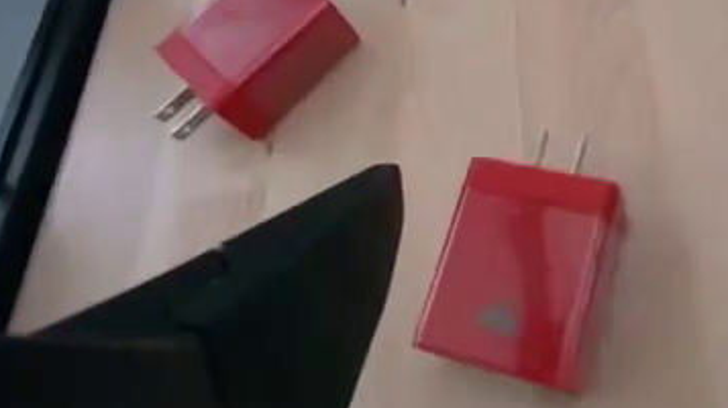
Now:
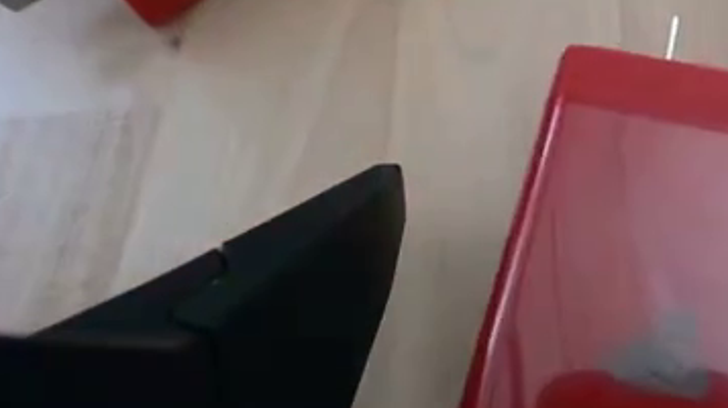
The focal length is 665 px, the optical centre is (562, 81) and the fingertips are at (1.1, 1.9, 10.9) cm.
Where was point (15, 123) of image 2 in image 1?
[190, 204]
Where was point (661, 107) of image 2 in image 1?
[520, 193]
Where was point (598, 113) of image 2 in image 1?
[486, 197]
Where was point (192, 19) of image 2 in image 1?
[277, 130]
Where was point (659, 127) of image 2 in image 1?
[517, 204]
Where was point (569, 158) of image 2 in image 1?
[469, 222]
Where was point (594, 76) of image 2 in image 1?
[486, 176]
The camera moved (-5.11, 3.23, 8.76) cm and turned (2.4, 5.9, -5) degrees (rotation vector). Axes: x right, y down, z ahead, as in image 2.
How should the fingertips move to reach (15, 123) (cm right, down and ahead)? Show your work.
Same point in image 1: (190, 204)
Lens distortion: small
Without the rotation = (190, 204) rotated by (-2.4, -5.9, 5) degrees = (79, 204)
Disparity in y = 204 − 123 = 81 px
Pixels from centre = 204 − 81 = 123 px
Depth = (focal length × move down − pixels from centre × move ahead) ÷ disparity = (665 × 3.23 − 123 × 8.76) ÷ 81 = (2147.95 − 1077.48) ÷ 81 = 1070.47 ÷ 81 = 13.2 cm
Right of the camera = (x − centre x) × depth ÷ focal length = (15 − 562) × 13.2 ÷ 665 = -10.9 cm
Down from the camera = (y − centre y) × depth ÷ focal length = (123 − 81) × 13.2 ÷ 665 = 0.8 cm
Offset = (right, down, depth) − fingertips = (-10.9, 0.8, 13.2) − (1.1, 1.9, 10.9) = (-12.0, -1.1, 2.3) cm
Is that point where the fingertips would close? no
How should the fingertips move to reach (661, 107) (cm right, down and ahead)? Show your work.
Same point in image 1: (520, 193)
Lens distortion: small
Without the rotation = (520, 193) rotated by (-2.4, -5.9, 5) degrees = (439, 216)
Disparity in x = 439 − 661 = -222 px
Pixels from centre = 439 − 562 = -123 px
Depth = (focal length × move right − pixels from centre × move ahead) ÷ disparity = (665 × (-5.11) − (-123) × 8.76) ÷ (-222) = (-3398.15 − (-1077.48)) ÷ (-222) = -2320.67 ÷ (-222) = 10.5 cm
Right of the camera = (x − centre x) × depth ÷ focal length = (661 − 562) × 10.5 ÷ 665 = 1.6 cm
Down from the camera = (y − centre y) × depth ÷ focal length = (107 − 81) × 10.5 ÷ 665 = 0.4 cm
Offset = (right, down, depth) − fingertips = (1.6, 0.4, 10.5) − (1.1, 1.9, 10.9) = (0.5, -1.5, -0.4) cm
Is that point where the fingertips would close? maybe
